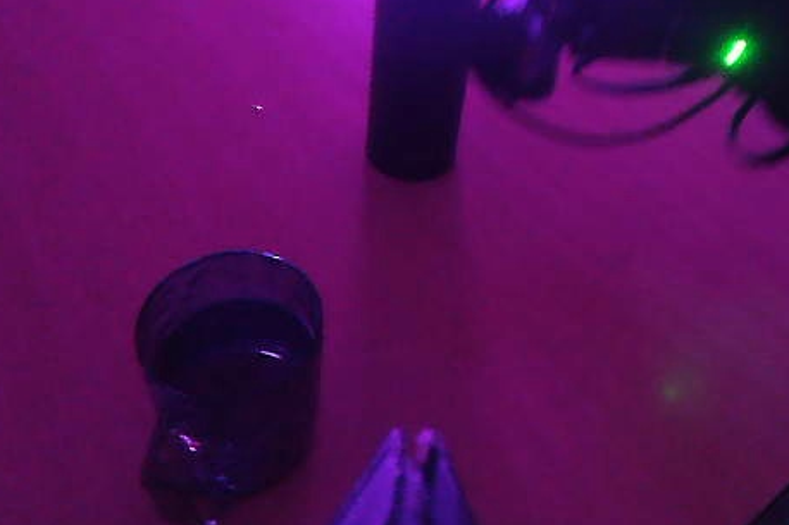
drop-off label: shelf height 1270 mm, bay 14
What's the biggest dimension of the cup located at x=233, y=362 in cm? -> close to 11.8 centimetres
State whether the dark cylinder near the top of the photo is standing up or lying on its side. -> It is standing upright.
Can you estimate how wide the cup located at x=233, y=362 actually is in cm? -> 7.2 centimetres wide.
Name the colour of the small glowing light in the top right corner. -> Bright green
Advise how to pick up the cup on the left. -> Grip it gently by its sides and keep it level so that anything inside doesn't spill.
What's the z-distance of the cup located at x=233, y=362 from the camera in cm? -> 40.4 centimetres, roughly.
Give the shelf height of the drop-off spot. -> 1270 mm
